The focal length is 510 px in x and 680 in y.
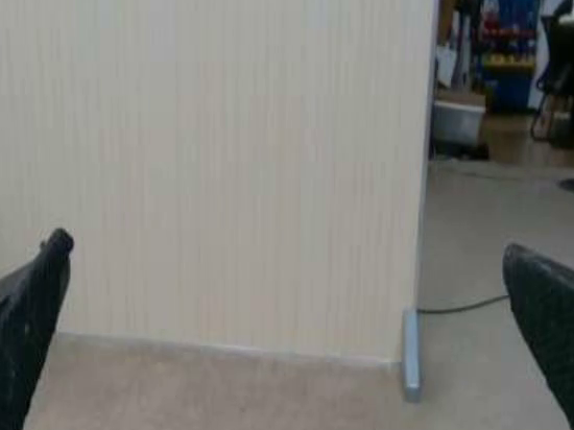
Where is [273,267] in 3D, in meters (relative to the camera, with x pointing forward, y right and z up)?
(1.189, -0.031, -0.093)

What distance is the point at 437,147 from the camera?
3.73 m

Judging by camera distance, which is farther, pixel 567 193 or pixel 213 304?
pixel 567 193

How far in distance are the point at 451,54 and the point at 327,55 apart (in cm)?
406.8

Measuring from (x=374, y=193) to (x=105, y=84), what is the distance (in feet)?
2.07

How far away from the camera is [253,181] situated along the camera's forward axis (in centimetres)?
116.2

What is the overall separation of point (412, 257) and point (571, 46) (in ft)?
13.06

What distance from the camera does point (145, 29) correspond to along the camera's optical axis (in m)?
1.13

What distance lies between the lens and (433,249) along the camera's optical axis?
1931 millimetres

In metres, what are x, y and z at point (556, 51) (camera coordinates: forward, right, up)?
(4.521, 2.256, 1.018)

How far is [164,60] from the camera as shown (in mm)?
1138

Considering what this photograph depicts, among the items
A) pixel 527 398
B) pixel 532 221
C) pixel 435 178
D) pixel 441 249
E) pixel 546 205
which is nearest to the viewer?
pixel 527 398

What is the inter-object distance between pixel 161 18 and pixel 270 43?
243 mm

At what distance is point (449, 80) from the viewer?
4.80 m

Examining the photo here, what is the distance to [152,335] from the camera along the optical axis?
48.81 inches

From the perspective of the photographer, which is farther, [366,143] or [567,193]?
[567,193]

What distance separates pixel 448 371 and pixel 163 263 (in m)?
0.69

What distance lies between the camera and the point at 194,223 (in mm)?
1188

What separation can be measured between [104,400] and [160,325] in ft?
0.77

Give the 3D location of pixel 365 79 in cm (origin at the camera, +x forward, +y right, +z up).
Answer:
(111.3, 16.5, 21.2)

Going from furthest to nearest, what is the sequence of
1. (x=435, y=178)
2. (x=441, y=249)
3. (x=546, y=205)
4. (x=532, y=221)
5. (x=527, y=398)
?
(x=435, y=178) > (x=546, y=205) > (x=532, y=221) > (x=441, y=249) > (x=527, y=398)

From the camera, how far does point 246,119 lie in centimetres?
114.4

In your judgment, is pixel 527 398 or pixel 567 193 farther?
pixel 567 193
